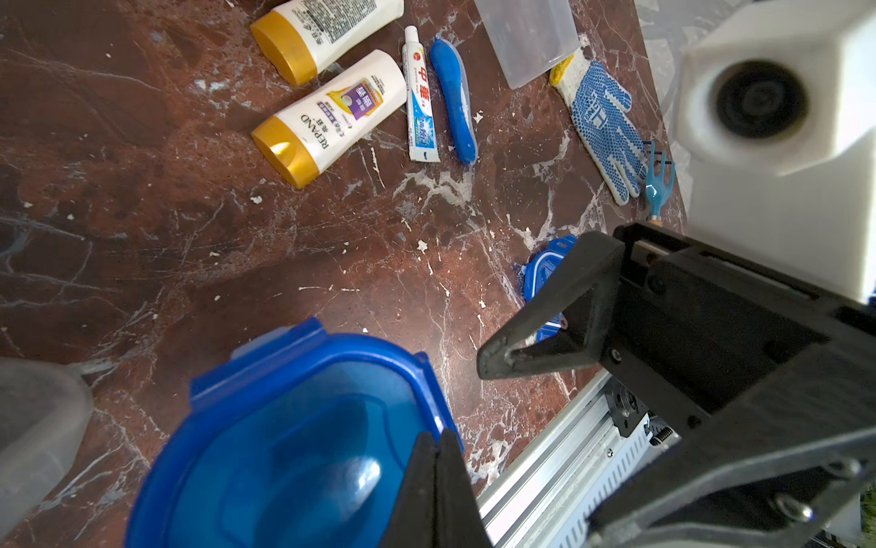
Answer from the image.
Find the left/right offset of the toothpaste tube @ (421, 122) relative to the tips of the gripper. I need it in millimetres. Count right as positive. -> -12
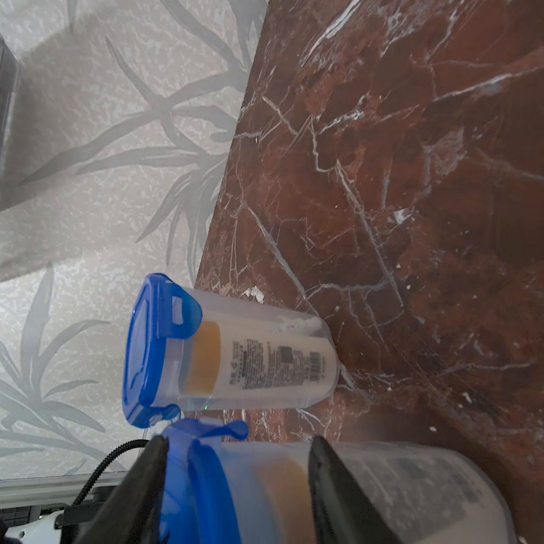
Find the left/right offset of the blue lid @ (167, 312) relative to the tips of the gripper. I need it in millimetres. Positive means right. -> -38
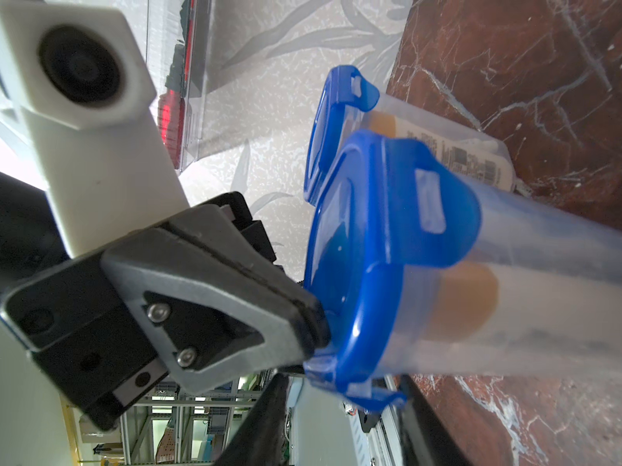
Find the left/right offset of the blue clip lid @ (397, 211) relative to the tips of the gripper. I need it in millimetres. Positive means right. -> 13
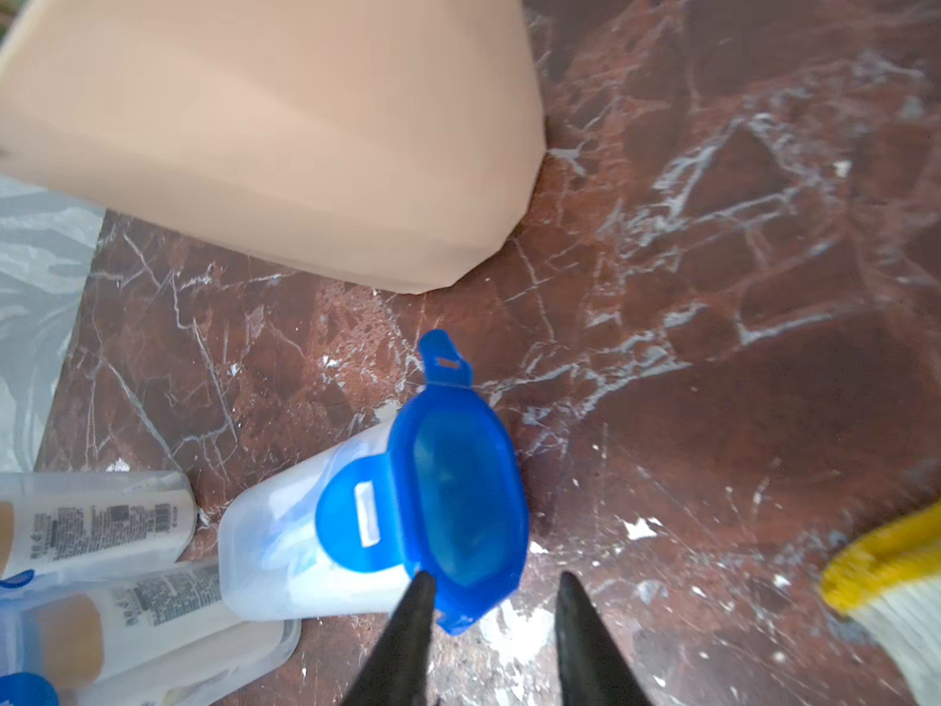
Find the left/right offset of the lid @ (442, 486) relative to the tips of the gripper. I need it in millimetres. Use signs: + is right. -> -19
